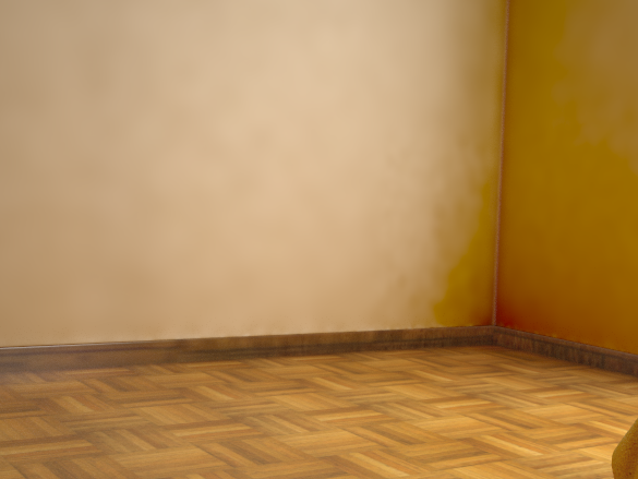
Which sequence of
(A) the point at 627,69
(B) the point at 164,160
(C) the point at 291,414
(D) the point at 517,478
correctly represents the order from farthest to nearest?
(A) the point at 627,69 > (B) the point at 164,160 > (C) the point at 291,414 > (D) the point at 517,478

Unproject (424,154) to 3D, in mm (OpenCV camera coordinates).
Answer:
(552, -441, 5005)

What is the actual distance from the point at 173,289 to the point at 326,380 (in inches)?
30.9

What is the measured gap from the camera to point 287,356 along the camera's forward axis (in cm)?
462

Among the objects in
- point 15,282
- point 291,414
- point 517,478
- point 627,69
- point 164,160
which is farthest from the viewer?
point 627,69

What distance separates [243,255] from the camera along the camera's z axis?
4.48m

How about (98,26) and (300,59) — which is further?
(300,59)

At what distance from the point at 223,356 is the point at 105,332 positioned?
0.56m

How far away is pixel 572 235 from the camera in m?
4.85

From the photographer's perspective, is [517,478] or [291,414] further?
[291,414]

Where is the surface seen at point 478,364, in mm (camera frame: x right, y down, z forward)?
(752, 584, 4626)

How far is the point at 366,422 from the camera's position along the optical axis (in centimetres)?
337

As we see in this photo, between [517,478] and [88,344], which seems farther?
[88,344]

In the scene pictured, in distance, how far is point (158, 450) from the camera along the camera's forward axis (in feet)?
9.60

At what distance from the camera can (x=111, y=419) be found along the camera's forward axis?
129 inches

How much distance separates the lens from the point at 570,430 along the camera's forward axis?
3.38 m

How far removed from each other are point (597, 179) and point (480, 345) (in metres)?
1.13

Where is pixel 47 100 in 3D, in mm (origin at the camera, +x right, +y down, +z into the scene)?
(-1099, -563, 3944)

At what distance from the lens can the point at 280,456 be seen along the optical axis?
2.91 metres

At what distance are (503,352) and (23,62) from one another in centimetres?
274

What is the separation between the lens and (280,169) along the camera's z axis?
455cm

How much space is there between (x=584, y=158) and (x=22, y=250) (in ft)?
8.78

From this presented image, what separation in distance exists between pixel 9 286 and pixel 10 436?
1058mm
